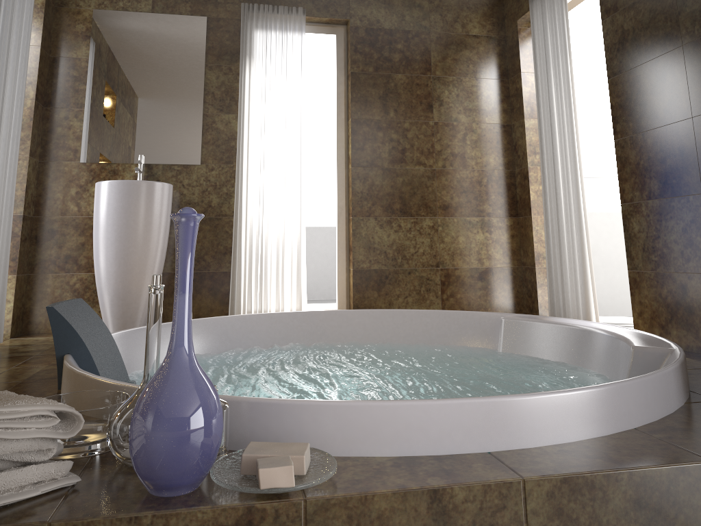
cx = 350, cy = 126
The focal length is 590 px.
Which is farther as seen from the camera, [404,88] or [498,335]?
[404,88]

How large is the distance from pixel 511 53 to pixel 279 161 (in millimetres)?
1998

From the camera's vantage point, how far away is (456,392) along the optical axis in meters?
1.66

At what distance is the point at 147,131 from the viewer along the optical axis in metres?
4.00

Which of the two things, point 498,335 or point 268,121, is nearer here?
point 498,335

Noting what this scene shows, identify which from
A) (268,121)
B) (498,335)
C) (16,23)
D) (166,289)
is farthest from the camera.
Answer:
(268,121)

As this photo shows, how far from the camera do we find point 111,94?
13.2 feet

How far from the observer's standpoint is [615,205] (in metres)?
4.10

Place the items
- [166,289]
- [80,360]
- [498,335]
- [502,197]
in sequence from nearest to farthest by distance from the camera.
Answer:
1. [80,360]
2. [498,335]
3. [166,289]
4. [502,197]

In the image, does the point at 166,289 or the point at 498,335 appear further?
the point at 166,289

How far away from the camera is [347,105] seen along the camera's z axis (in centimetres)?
447

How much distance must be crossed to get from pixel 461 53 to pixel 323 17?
111cm

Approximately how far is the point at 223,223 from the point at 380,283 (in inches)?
45.5

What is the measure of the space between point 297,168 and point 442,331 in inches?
72.2

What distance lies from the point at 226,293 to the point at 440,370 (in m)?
2.27

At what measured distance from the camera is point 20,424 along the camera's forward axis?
84 cm

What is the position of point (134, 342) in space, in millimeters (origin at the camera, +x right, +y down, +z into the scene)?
(-747, 744, 2047)

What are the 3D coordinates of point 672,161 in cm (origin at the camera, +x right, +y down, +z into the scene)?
(158, 17, 290)

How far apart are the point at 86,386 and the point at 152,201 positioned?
92.6 inches

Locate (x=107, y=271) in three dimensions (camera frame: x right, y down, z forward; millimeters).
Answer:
(-1410, 838, 3427)

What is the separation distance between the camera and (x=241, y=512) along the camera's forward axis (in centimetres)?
81

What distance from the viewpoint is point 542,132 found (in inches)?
159

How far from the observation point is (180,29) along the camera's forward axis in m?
4.20
